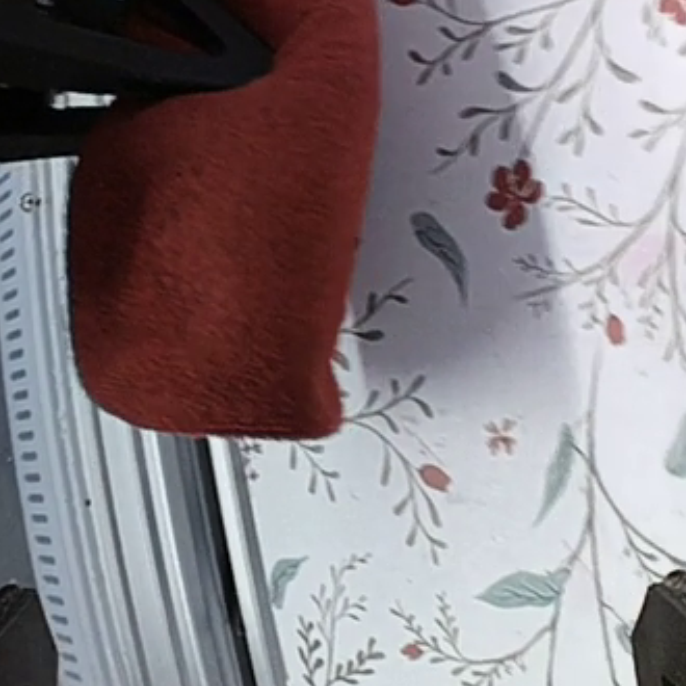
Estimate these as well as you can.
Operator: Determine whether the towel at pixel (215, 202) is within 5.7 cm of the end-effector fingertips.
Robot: no
